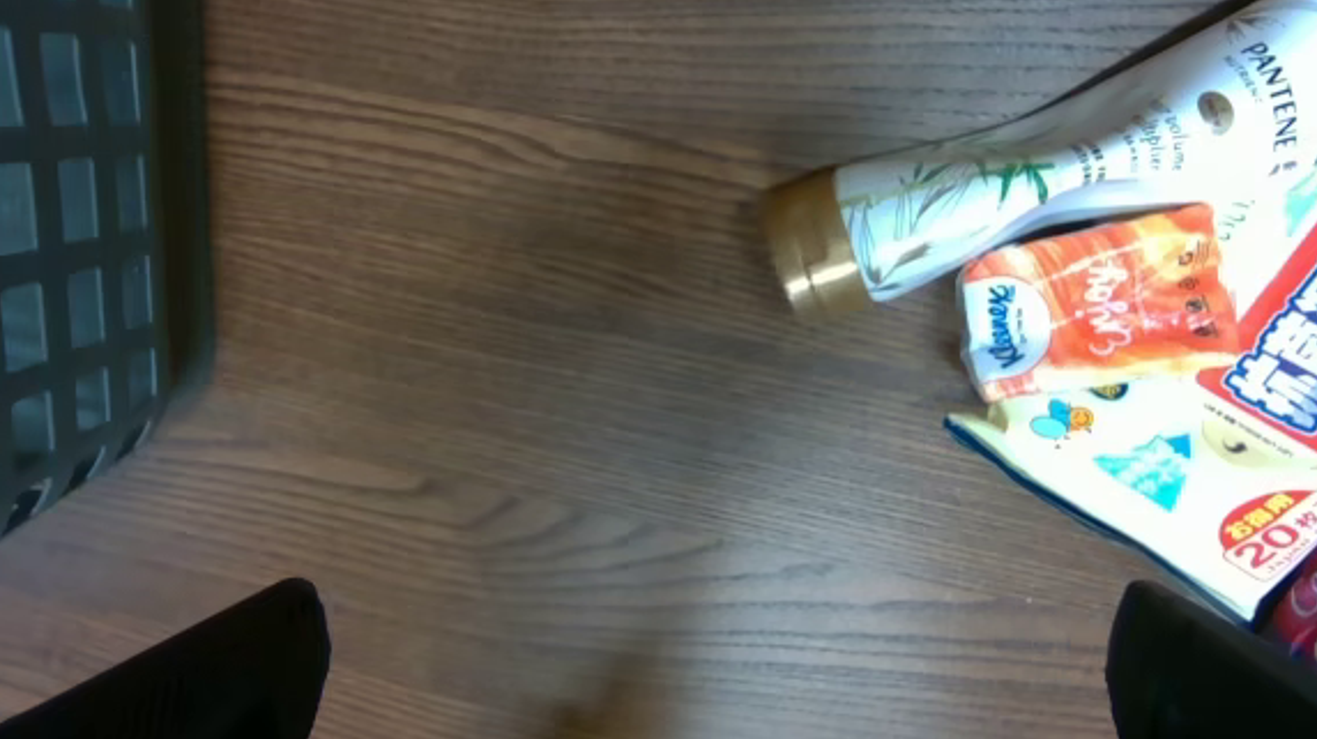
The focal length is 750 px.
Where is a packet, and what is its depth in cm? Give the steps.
Position in the image: (1099, 307)
Endpoints: (1076, 233), (1108, 381)
Size in the image = sqrt((1108 - 1076)**2 + (381 - 233)**2) = 151 px
True size ~ 4.8 cm
Depth = focal length * true size / size in the image = 750 * 4.8 / 151 = 23.8 cm
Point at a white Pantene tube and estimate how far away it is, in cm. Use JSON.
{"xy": [1200, 127], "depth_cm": 20.2}
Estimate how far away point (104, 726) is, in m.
0.063
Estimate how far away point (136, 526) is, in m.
0.370
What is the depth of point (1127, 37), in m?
0.246
